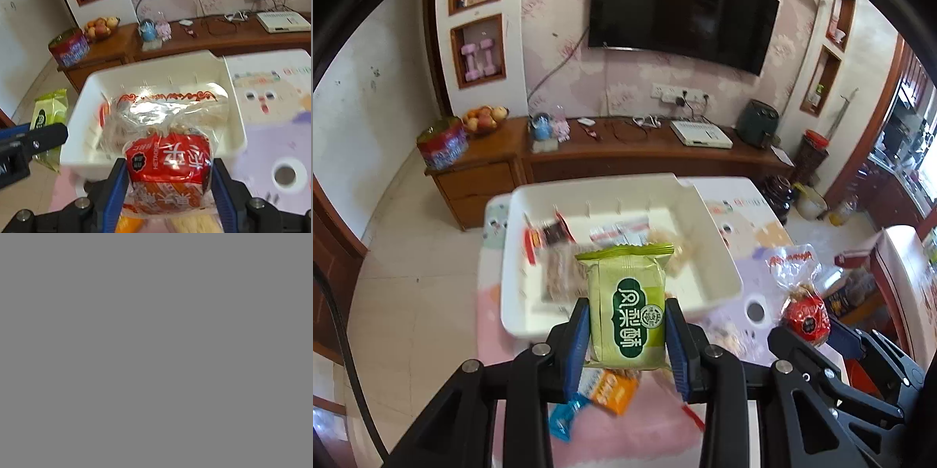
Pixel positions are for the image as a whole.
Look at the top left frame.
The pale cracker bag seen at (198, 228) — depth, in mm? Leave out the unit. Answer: 246
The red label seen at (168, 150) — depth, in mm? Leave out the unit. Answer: 117
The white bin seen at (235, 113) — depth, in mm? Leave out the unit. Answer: 315
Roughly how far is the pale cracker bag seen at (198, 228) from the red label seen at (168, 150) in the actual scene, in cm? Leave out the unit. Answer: 19.4
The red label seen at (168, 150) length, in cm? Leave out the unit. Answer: 5.0
